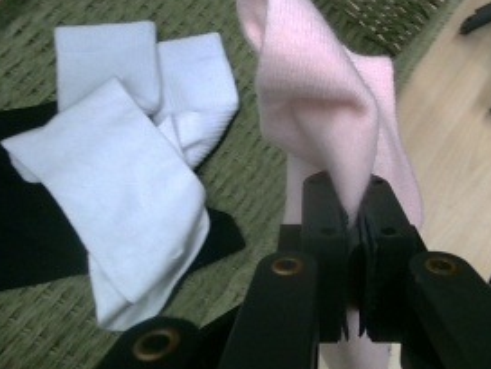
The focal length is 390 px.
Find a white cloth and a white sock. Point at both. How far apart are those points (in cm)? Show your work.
White cloth: pixel (118, 176), depth: about 26.1 cm
White sock: pixel (103, 51), depth: about 28.3 cm
Offset in the image plane: about 9.3 cm
Depth offset = 28.3 - 26.1 = 2.2 cm
Distance = sqrt(offset in the image plane^2 + depth offset^2) = sqrt(9.3^2 + 2.2^2) = 9.6 cm
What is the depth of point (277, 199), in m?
0.31
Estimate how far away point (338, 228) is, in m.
0.08
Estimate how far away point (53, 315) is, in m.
0.27
